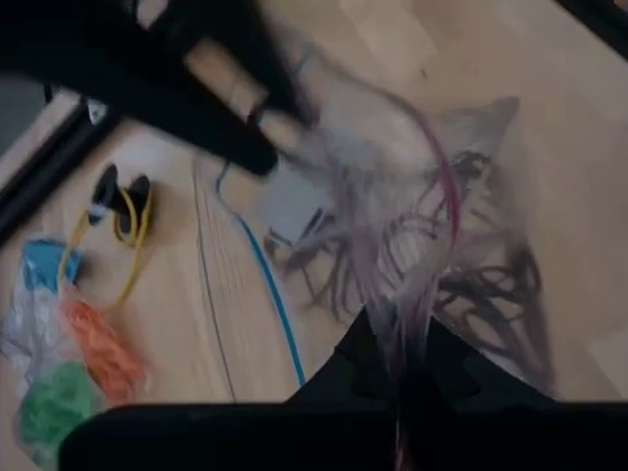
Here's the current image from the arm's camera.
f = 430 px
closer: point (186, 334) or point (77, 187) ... point (186, 334)
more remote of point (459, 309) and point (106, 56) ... point (459, 309)
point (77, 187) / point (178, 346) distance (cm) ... 30.7
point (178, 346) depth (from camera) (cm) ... 39.2
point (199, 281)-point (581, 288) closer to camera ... point (581, 288)
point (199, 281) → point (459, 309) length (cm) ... 24.2
